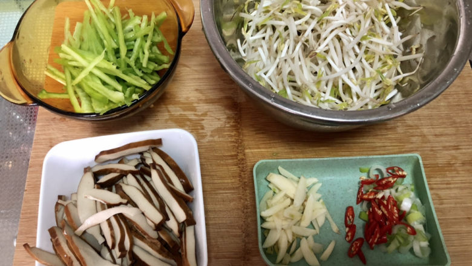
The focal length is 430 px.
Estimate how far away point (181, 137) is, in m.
0.411
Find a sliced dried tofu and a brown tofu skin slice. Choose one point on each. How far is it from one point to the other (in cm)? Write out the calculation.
Sliced dried tofu: at (88, 203), depth ≈ 38.7 cm
Brown tofu skin slice: at (127, 149), depth ≈ 40.9 cm
Gap in the image plane ≈ 5.5 cm
Depth gap = 40.9 - 38.7 = 2.2 cm
Total distance = √(gap in the image plane² + depth gap²) = √(5.5² + 2.2²) = 5.9 cm
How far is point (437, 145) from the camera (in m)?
0.449
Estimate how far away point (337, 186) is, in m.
0.440
